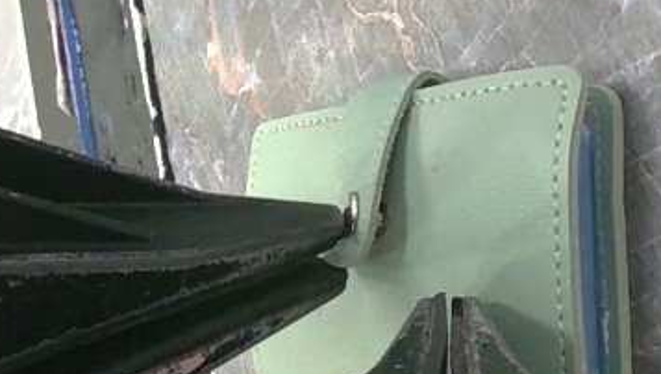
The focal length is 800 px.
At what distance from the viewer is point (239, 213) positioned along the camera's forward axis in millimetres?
163

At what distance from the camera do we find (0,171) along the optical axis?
0.166m

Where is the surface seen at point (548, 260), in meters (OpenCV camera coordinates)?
(0.038, 0.013, 0.133)

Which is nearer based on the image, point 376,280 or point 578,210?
point 578,210

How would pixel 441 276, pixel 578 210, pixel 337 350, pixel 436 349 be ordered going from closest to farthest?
pixel 436 349
pixel 578 210
pixel 441 276
pixel 337 350

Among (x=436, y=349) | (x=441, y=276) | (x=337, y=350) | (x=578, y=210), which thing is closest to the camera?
(x=436, y=349)

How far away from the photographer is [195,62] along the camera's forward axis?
28.3 cm

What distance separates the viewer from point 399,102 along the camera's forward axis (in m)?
0.165

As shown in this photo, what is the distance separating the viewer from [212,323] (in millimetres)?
147

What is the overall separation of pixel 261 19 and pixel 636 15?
132mm

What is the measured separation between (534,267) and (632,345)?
0.025m

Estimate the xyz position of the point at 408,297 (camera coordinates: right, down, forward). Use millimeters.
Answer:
(16, 23, 162)

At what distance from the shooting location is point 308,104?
0.227m

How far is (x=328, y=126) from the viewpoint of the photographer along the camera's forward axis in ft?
0.621

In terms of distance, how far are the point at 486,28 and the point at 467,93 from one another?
25 mm

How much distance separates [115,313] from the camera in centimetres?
13.3

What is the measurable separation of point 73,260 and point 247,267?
0.106ft

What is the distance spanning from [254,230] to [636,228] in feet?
0.235

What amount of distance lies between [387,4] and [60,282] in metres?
0.108

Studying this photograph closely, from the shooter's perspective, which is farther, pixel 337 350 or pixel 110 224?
pixel 337 350

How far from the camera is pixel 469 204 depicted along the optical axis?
0.489 ft

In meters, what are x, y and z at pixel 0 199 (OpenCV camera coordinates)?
(-0.056, 0.002, 0.148)

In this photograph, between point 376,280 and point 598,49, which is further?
point 376,280
